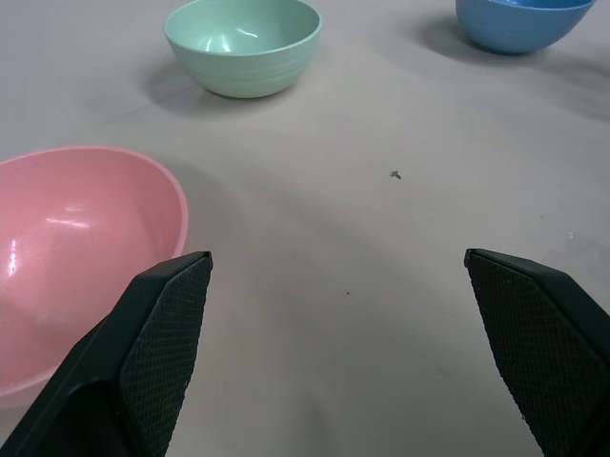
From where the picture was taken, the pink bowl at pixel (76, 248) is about 0.215m away.
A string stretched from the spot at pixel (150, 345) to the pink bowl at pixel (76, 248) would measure 0.185m.
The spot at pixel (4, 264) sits 0.204m from the camera.
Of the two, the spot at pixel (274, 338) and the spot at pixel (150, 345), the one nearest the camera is the spot at pixel (150, 345).
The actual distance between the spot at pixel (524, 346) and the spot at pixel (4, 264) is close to 0.246m.
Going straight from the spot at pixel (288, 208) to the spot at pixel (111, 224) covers 0.108m.
